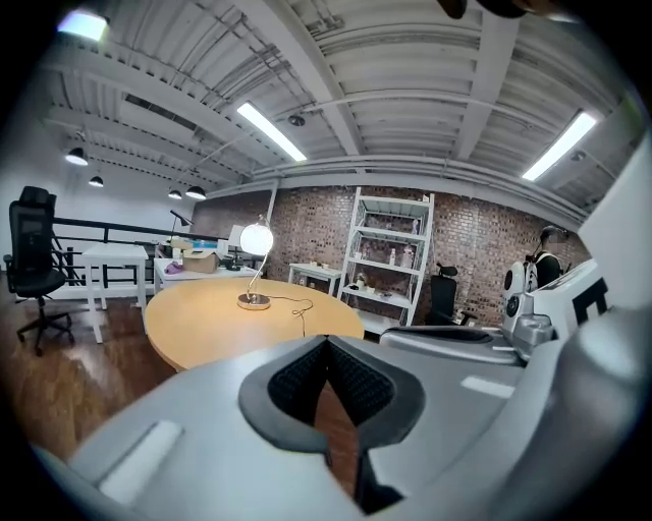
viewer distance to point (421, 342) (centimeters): 10.0
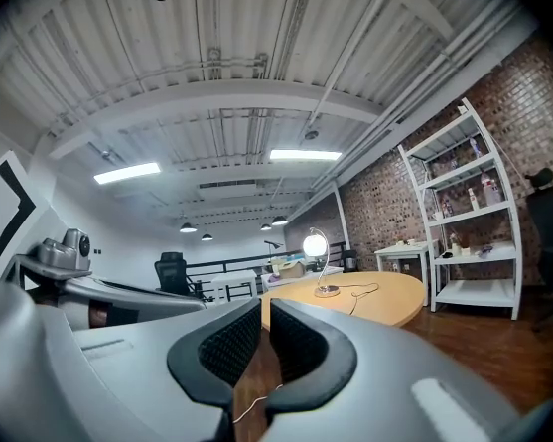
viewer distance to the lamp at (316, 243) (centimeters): 80.3
